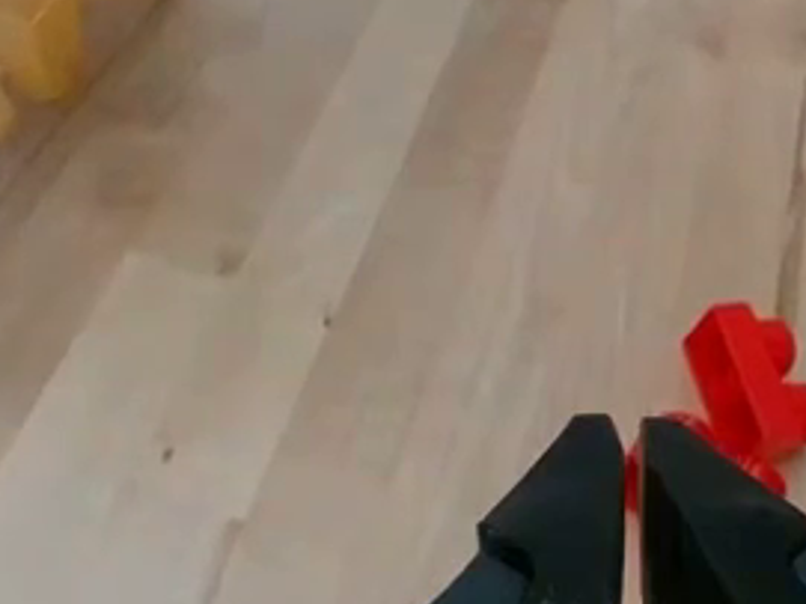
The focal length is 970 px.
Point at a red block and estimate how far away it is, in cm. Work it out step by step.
Position in the image: (742, 346)
Endpoints: (720, 308), (784, 456)
Apparent size = √((784 − 720)² + (456 − 308)²) = 161 px
Real size ≈ 6.6 cm
Distance from the camera = focal length × real size ÷ apparent size = 970 × 6.6 ÷ 161 = 39.8 cm
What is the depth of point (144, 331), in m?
0.40
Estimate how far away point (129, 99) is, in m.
0.46
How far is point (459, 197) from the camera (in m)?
0.46
